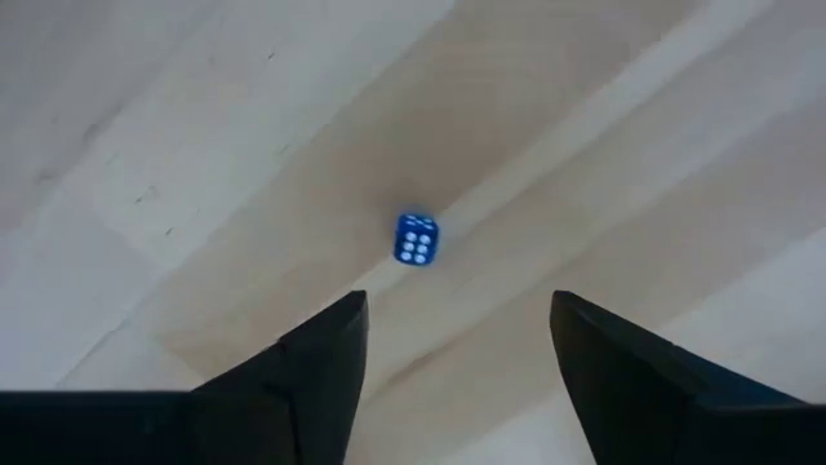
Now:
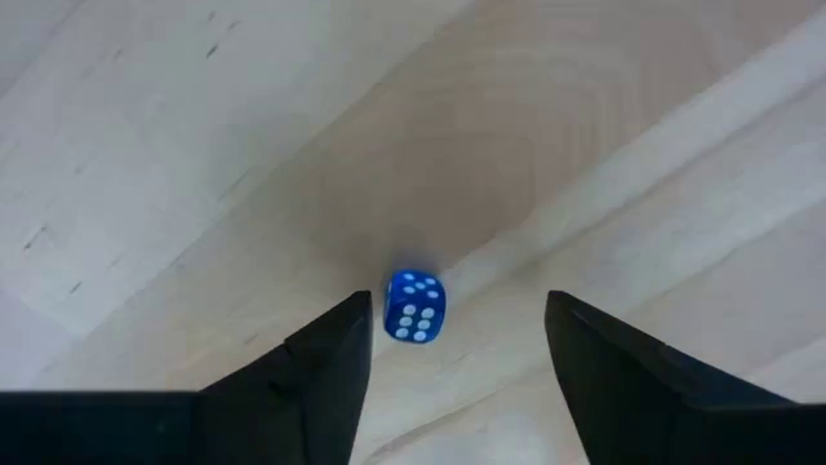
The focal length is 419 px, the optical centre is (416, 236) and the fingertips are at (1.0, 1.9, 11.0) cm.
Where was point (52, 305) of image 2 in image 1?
[150, 245]
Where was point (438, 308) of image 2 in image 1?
[433, 236]
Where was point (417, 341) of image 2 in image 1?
[418, 264]
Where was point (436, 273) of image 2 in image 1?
[435, 213]
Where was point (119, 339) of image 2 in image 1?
[196, 274]
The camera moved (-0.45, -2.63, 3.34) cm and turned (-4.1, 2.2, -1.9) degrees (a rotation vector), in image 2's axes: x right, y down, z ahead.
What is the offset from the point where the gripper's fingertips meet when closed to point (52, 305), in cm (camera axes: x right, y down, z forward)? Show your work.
Same point in image 1: (150, 245)
Lens distortion: small
Corrected for the turn = (150, 245) rotated by (4.1, -2.2, 1.9) degrees = (127, 205)
Shift in y = 205 − 305 = -100 px
Pixels from centre = 205 − 236 = -31 px
Depth = (focal length × move down − pixels from centre × move ahead) ÷ shift = (419 × (-2.63) − (-31) × 3.34) ÷ (-100) = (-1101.97 − (-103.54)) ÷ (-100) = -998.43 ÷ (-100) = 10.0 cm
Right of the camera ≈ -8.8 cm
Down from the camera ≈ 1.7 cm
Offset = (right, down, depth) − fingertips = (-8.8, 1.7, 10.0) − (1.0, 1.9, 11.0) = (-9.8, -0.2, -1.0) cm
If I closed now, would that point be between the fingertips? no
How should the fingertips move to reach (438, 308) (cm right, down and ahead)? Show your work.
Same point in image 1: (433, 236)
Lens distortion: small
Corrected for the turn = (433, 236) rotated by (4.1, -2.2, 1.9) degrees = (417, 206)
Shift in y = 206 − 308 = -102 px
Pixels from centre = 206 − 236 = -30 px
Depth = (focal length × move down − pixels from centre × move ahead) ÷ shift = (419 × (-2.63) − (-30) × 3.34) ÷ (-102) = (-1101.97 − (-100.2)) ÷ (-102) = -1001.77 ÷ (-102) = 9.8 cm
Right of the camera = (x − centre x) × depth ÷ focal length = (438 − 416) × 9.8 ÷ 419 = 0.5 cm
Down from the camera = (y − centre y) × depth ÷ focal length = (308 − 236) × 9.8 ÷ 419 = 1.7 cm
Offset = (right, down, depth) − fingertips = (0.5, 1.7, 9.8) − (1.0, 1.9, 11.0) = (-0.5, -0.2, -1.2) cm
If I closed now, would that point be between the fingertips? yes
